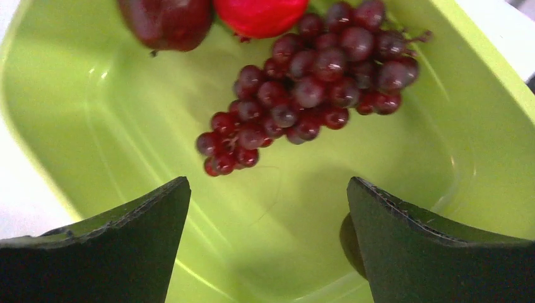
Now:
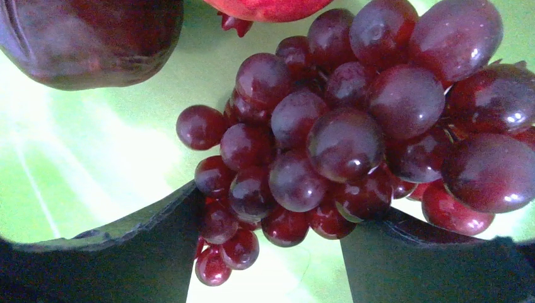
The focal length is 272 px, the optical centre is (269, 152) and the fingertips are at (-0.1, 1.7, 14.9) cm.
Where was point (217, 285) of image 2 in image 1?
[224, 174]
